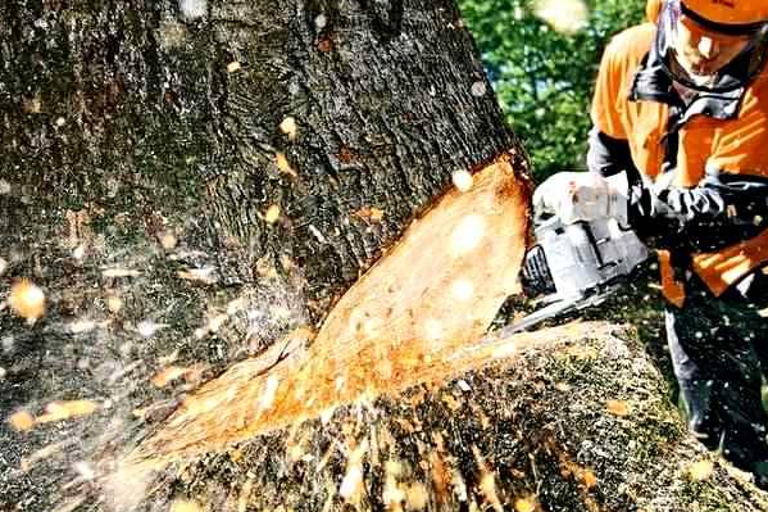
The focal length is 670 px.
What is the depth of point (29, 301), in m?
1.271
